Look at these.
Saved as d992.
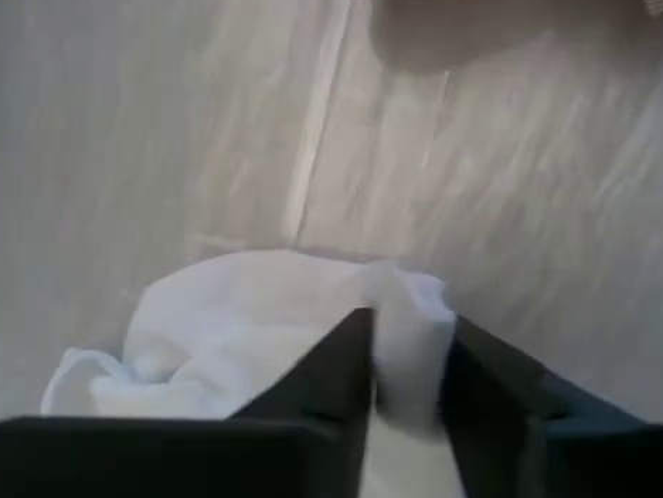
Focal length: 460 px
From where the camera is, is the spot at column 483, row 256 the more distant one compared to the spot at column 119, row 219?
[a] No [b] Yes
a
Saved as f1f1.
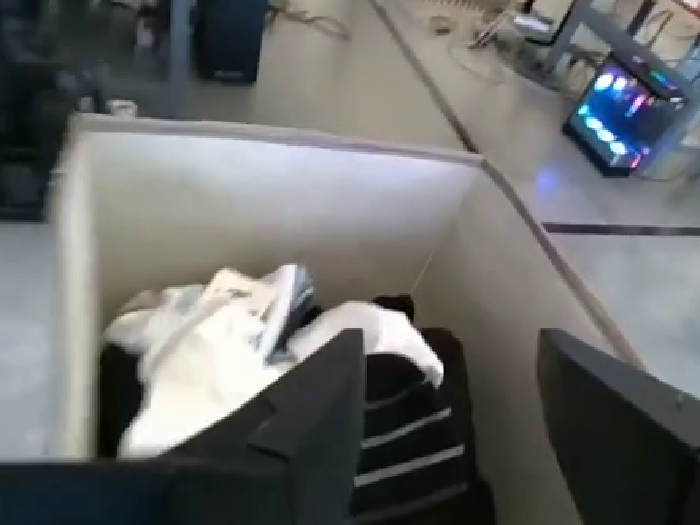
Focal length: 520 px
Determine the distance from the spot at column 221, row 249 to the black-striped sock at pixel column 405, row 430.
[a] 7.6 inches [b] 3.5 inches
a
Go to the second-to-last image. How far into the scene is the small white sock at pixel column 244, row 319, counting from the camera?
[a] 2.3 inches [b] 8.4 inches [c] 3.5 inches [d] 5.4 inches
d
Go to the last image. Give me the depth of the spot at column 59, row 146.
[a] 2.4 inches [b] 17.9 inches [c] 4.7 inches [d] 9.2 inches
b
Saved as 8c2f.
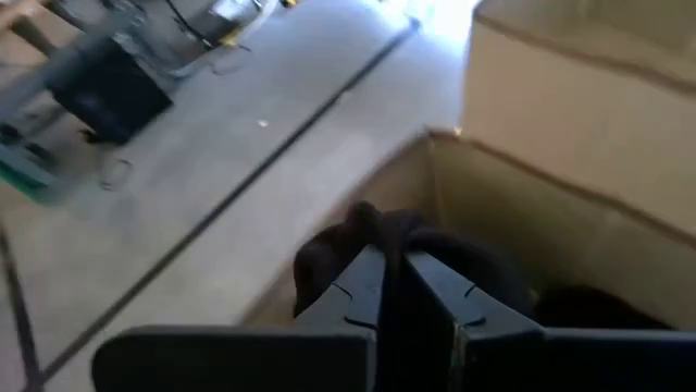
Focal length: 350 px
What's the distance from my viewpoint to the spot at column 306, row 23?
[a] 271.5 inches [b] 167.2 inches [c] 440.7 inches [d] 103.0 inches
d
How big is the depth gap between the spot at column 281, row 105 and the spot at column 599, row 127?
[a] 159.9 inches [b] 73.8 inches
b
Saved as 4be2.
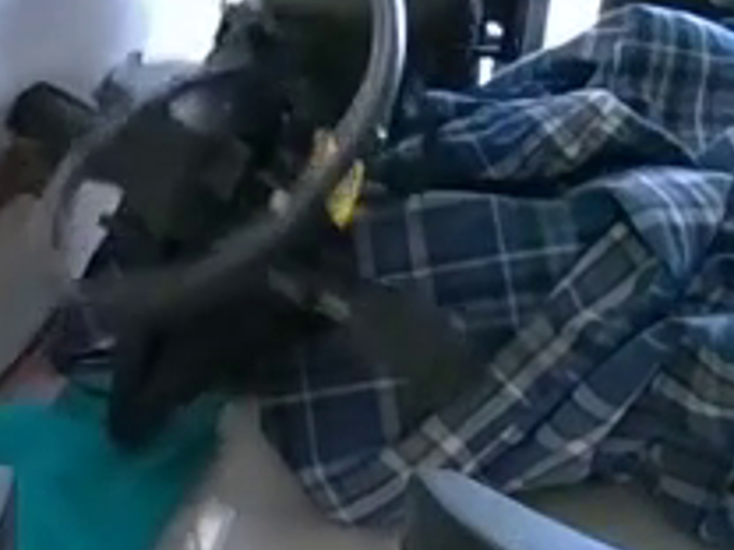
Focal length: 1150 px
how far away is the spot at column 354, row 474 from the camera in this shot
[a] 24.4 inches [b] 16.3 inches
b
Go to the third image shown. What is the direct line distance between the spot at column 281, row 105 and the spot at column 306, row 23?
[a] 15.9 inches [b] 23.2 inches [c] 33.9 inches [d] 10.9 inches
c
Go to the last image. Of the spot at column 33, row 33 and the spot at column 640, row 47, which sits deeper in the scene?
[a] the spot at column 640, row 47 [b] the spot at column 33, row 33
a
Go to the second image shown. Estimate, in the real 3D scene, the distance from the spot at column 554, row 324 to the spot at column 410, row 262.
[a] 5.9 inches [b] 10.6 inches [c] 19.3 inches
a
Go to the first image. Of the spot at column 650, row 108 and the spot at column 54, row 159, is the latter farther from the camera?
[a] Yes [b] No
a
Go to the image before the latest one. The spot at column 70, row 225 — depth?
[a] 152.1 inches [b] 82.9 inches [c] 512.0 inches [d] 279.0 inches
b
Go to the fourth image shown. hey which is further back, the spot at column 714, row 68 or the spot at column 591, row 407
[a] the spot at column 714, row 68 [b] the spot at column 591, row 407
a
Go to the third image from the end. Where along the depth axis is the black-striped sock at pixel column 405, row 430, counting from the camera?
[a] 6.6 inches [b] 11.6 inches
b
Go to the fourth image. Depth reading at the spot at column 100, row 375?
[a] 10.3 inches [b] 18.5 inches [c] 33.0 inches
b
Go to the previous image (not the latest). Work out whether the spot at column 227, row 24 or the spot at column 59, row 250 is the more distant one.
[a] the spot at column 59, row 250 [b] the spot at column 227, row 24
b
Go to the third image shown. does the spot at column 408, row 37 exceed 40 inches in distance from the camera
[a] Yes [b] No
a
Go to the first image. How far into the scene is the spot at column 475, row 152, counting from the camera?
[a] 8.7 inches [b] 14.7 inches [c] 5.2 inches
c
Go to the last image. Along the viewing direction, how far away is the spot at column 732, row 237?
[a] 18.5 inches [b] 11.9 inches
a
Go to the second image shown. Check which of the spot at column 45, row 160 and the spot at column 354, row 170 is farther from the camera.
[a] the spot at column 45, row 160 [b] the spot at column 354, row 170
a
